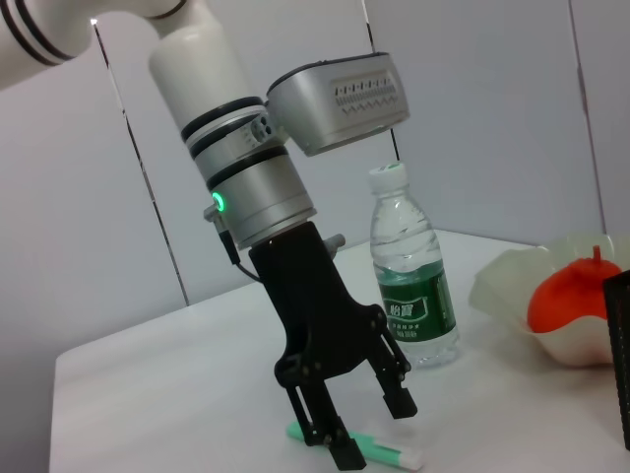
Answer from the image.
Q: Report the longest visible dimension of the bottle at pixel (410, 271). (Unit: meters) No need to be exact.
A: 0.18
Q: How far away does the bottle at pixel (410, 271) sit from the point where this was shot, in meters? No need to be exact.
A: 0.50
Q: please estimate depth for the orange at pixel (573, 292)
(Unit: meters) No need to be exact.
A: 0.47
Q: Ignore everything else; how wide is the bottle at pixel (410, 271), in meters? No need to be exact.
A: 0.06
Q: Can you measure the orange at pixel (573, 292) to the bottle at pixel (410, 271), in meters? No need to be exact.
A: 0.13
